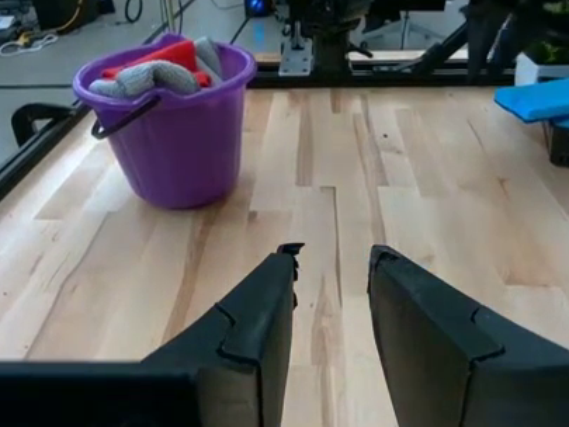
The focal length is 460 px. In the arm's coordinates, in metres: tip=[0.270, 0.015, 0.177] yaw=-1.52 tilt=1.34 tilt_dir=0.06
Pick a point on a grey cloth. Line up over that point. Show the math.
Grey cloth: at (129, 76)
Spot straight below the gripper: below the image
Offset right in the image ~ -0.134 m
Offset up in the image ~ 0.253 m
Image right, in the arm's axes = (cos(yaw), sin(yaw)) = (cos(-1.52), sin(-1.52)) = (0.051, -0.999)
Image up, in the arm's axes = (-sin(yaw), cos(yaw)) = (0.999, 0.051)
Move = offset right * image right + offset up * image up = -0.134 * (0.051, -0.999) + 0.253 * (0.999, 0.051) = (0.246, 0.147) m
Goal = tip + move = (0.270, 0.015) + (0.246, 0.147) = (0.516, 0.162) m
Length of the move = sqrt(0.246**2 + 0.147**2) = 0.287 m
Already lined up (within 0.02 m)? 0.287 >= 0.02, so no
